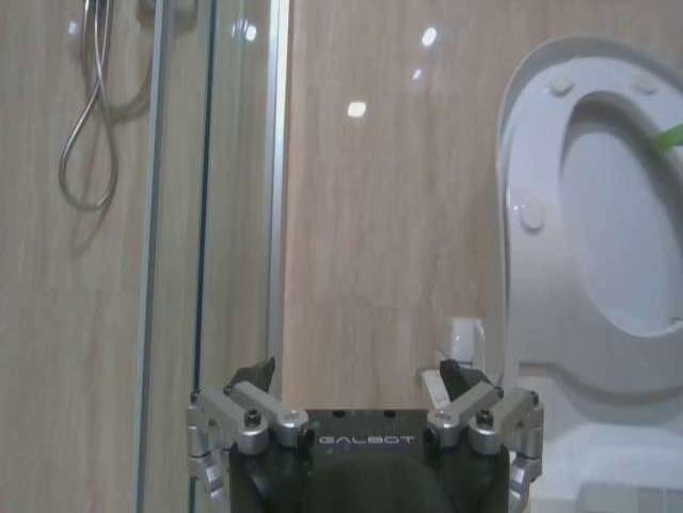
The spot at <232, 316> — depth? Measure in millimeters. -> About 672 mm.
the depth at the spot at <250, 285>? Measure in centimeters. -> About 77.3 cm.
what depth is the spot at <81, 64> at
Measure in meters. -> About 0.969 m.
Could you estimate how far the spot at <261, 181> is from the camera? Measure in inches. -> About 31.7 in.
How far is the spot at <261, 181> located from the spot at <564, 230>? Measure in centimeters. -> About 60.4 cm.
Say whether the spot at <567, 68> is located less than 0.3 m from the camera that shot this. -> Nope.
